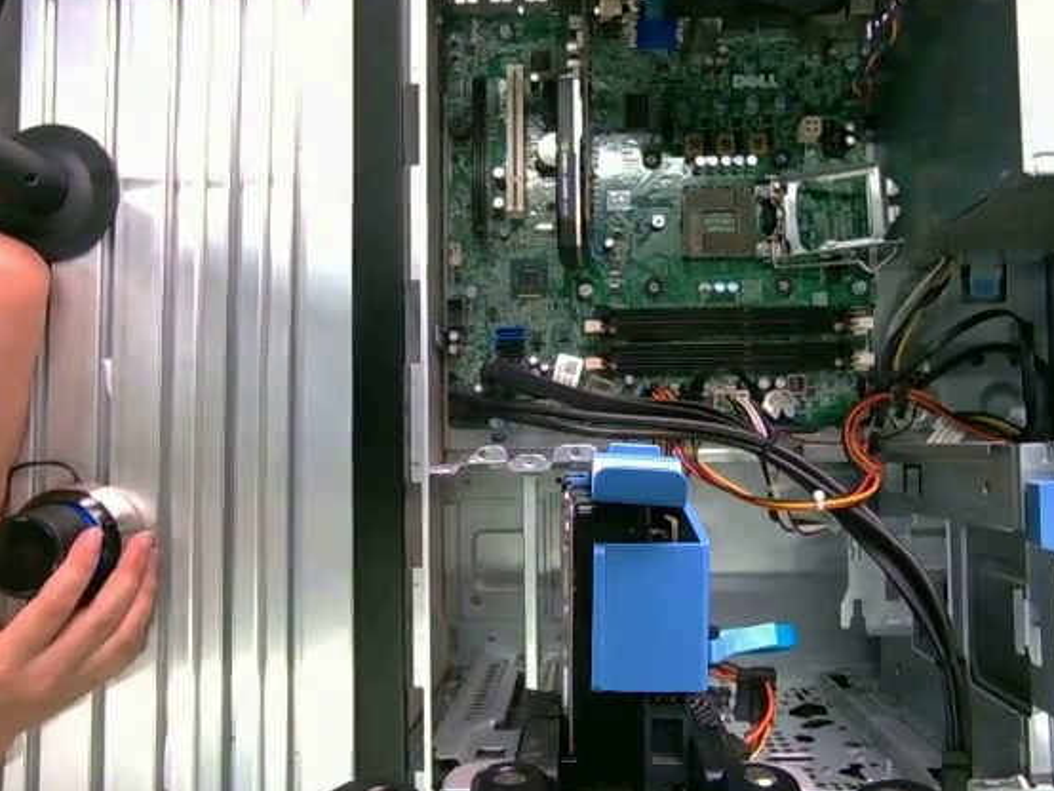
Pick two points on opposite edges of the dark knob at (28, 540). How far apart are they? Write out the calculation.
Real size ≈ 3.9 cm
Edges: (2, 519), (58, 565)
Size in the image = sqrt((58 - 2)^2 + (565 - 519)^2) = 72 px
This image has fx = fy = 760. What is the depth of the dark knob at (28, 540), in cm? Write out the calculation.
Depth = focal length * real size / size in the image = 760 * 3.9 / 72 = 41.2 cm
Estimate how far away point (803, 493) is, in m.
0.41
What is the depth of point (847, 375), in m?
0.43
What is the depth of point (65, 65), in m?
0.47
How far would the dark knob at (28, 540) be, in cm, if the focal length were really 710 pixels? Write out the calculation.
Depth = focal length * real size / size in the image = 710 * 3.9 / 72 = 38.5 cm
